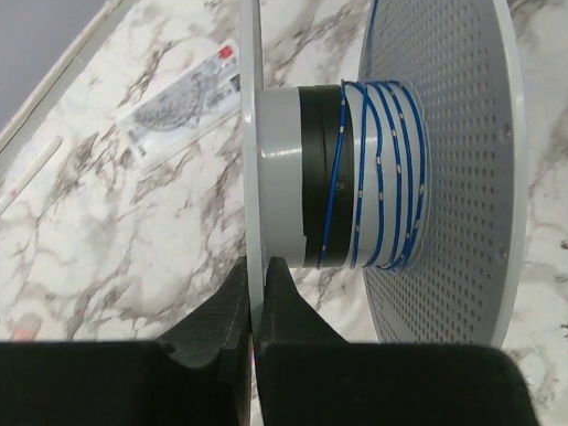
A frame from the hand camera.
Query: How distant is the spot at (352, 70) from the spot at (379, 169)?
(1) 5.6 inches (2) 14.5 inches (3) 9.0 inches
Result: 2
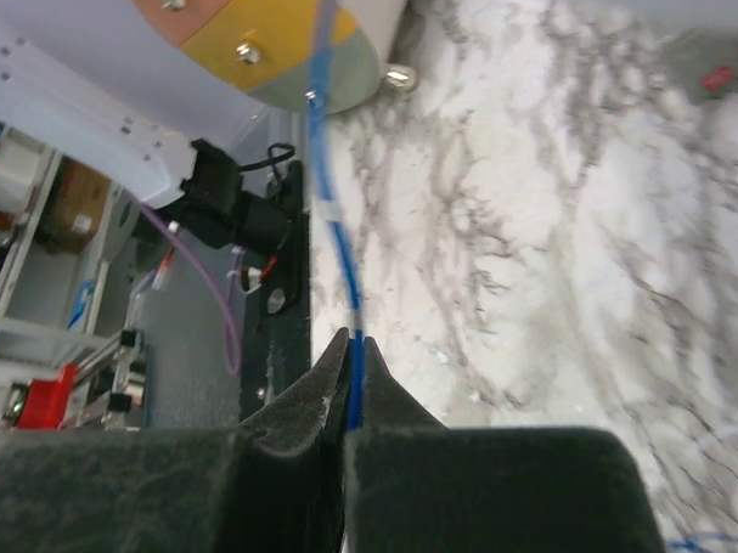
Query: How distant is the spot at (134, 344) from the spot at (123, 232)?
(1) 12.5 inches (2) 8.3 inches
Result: 2
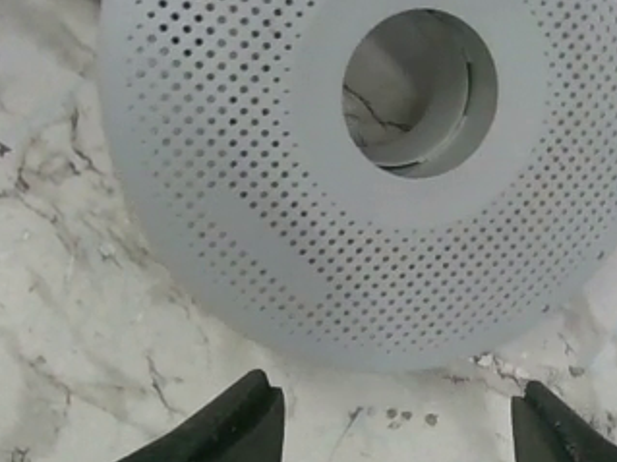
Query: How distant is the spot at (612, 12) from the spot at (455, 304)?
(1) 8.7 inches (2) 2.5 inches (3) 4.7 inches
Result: 3
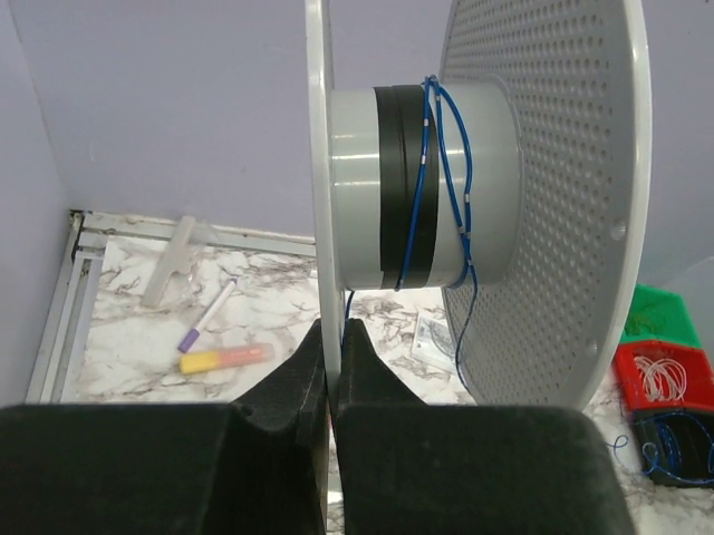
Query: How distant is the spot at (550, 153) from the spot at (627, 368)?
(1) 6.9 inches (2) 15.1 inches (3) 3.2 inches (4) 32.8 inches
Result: 4
